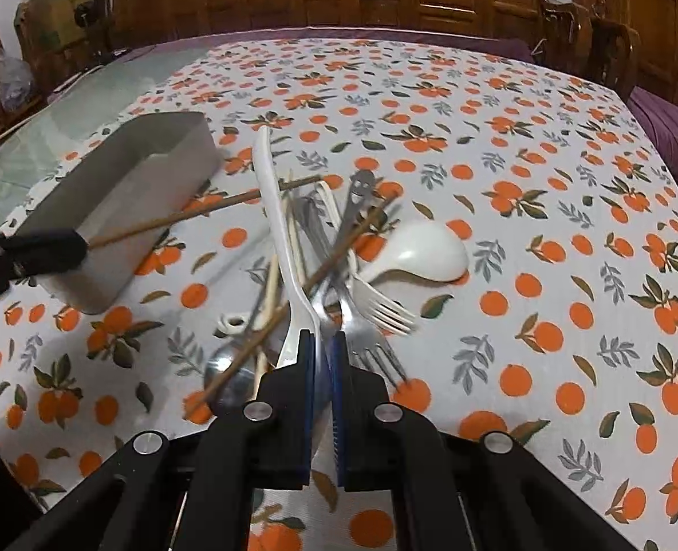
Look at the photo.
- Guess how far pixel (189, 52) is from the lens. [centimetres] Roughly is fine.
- Somewhere near 65 centimetres.
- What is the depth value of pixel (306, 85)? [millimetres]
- Close to 438 millimetres.
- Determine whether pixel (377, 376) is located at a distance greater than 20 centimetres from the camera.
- no
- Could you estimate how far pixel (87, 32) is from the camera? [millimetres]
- I'd estimate 1167 millimetres.
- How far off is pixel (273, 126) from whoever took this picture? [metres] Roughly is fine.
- 0.37 metres or so.
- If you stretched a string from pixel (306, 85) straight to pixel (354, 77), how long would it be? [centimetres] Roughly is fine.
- It's about 7 centimetres.
